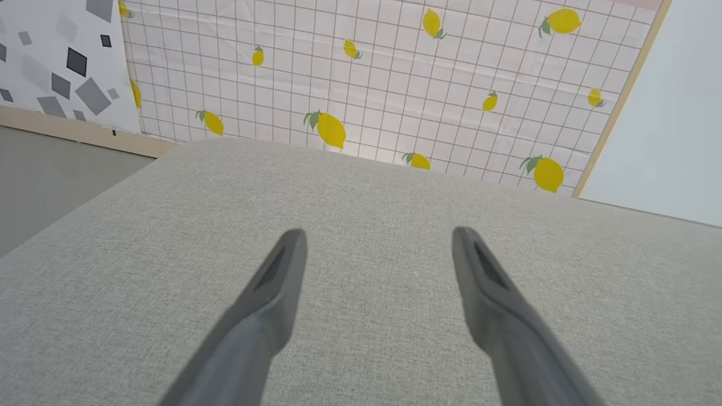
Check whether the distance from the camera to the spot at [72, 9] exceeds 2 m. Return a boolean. False
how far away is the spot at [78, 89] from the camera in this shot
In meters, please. I'd say 1.039 m.
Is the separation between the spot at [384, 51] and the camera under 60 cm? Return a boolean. False
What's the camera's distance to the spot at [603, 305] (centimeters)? I'd say 28.1 cm.
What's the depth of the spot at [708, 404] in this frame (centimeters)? 21.8 cm, roughly.
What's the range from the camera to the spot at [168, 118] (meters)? Roughly 1.047 m.
